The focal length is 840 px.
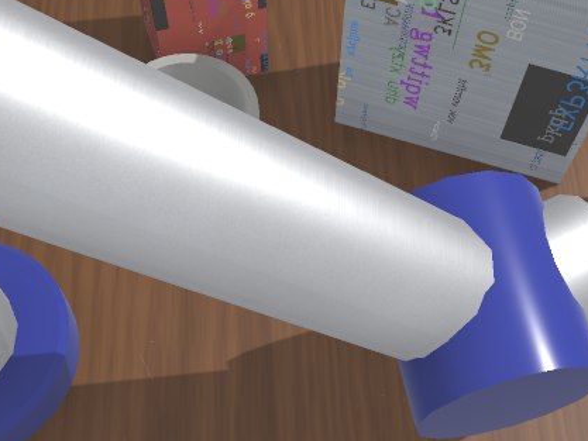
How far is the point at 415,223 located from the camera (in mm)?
369

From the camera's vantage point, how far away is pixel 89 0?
662mm

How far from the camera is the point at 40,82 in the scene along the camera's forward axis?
28.3 cm

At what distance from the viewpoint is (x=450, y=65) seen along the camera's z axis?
0.522 meters

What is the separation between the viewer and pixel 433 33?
50.4 centimetres

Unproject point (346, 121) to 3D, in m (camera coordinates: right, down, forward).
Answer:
(0.038, -0.070, 0.606)

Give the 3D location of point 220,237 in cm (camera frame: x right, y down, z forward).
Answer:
(-2.7, 0.7, 32.1)

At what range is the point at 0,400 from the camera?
47.4cm

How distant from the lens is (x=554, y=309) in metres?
0.385

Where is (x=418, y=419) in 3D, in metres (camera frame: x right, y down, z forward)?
(0.060, 0.096, 0.399)

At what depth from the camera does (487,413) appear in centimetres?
41.1

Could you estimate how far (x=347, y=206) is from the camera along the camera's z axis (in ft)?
1.137
